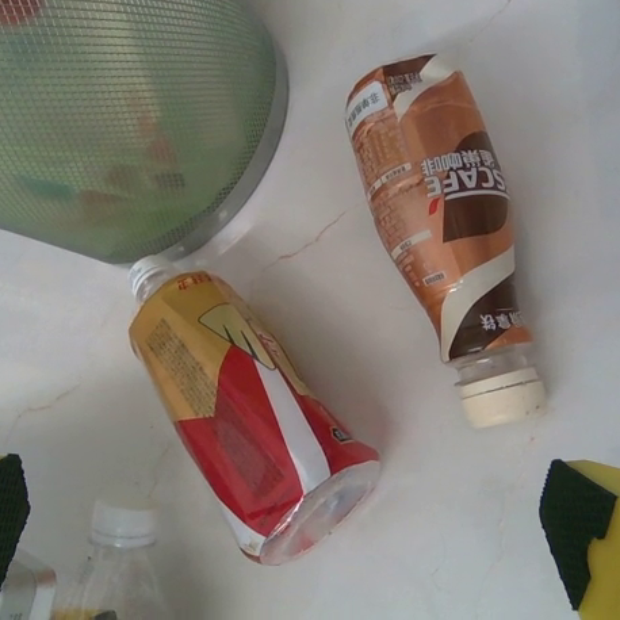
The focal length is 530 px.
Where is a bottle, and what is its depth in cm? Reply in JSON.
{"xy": [286, 471], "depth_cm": 20.6}
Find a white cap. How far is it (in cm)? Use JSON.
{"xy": [509, 397], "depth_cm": 20.4}
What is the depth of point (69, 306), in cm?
41.8
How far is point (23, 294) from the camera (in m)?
0.458
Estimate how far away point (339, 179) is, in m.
0.314
